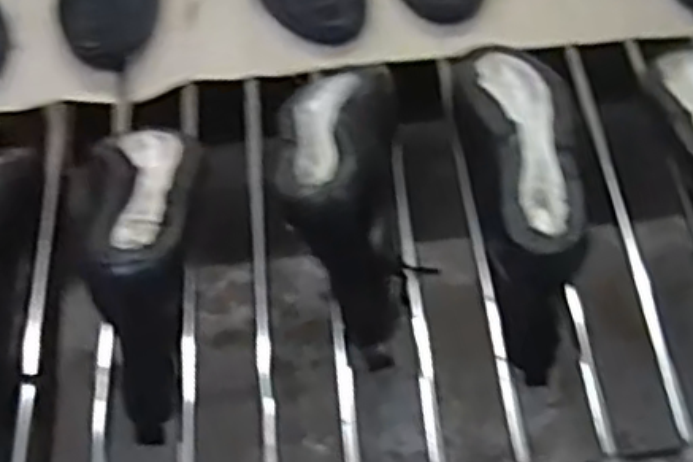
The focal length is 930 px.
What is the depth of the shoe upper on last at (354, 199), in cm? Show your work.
Endpoints: (319, 77), (384, 368)
Real span ≈ 22.2 cm
Apparent span = sqrt((384 - 319)^2 + (368 - 77)^2) = 298 px
Depth = focal length * real span / apparent span = 930 * 22.2 / 298 = 69.3 cm
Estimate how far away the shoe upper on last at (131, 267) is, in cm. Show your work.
Endpoints: (169, 130), (138, 443)
Real span ≈ 22.6 cm
Apparent span = sqrt((169 - 138)^2 + (443 - 130)^2) = 315 px
Depth = focal length * real span / apparent span = 930 * 22.6 / 315 = 66.7 cm
